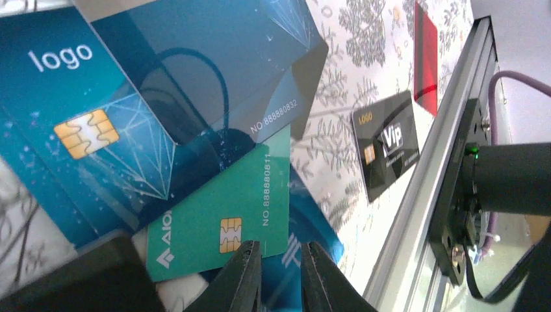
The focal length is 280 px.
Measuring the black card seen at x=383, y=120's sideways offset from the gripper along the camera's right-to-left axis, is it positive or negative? negative
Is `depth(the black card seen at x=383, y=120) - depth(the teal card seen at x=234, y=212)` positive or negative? positive
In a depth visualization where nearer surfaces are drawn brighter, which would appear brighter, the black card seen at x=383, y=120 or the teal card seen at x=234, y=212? the teal card
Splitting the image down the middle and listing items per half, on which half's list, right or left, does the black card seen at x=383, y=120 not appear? left
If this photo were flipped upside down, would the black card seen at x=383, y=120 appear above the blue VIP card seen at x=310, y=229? no
